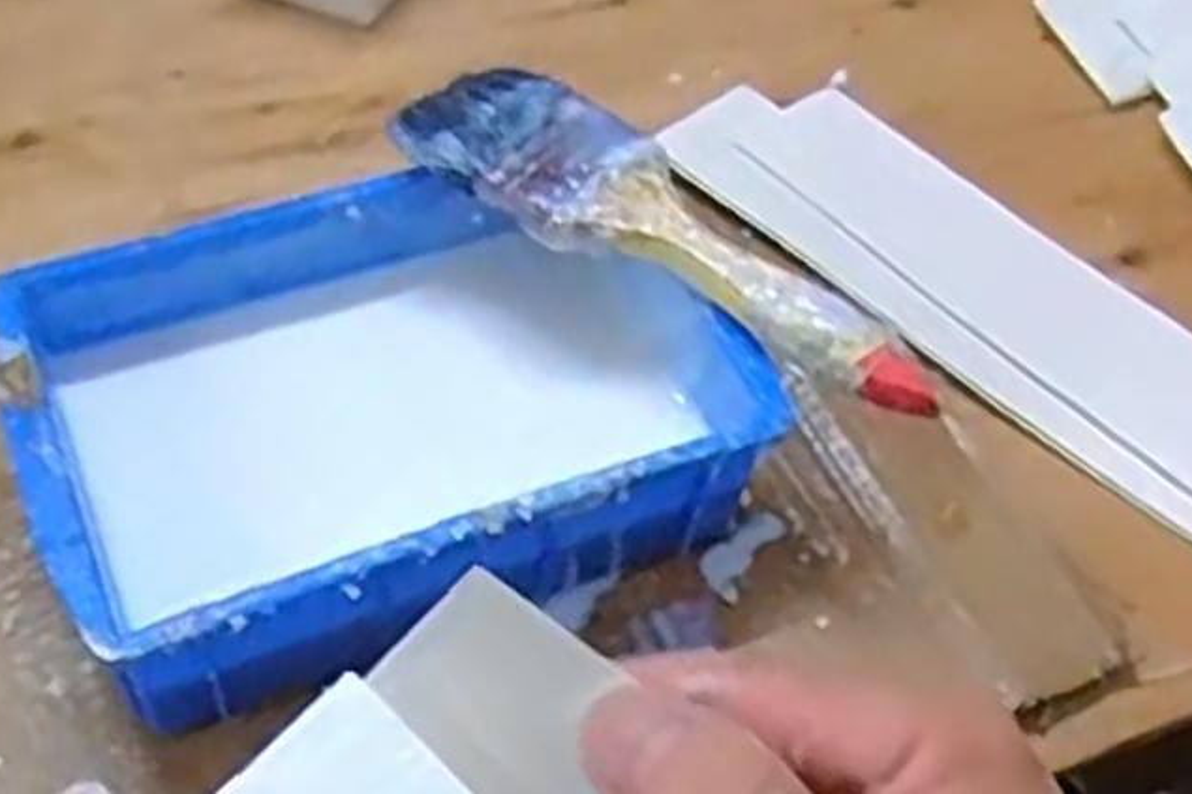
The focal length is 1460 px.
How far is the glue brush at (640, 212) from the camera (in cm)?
43.7
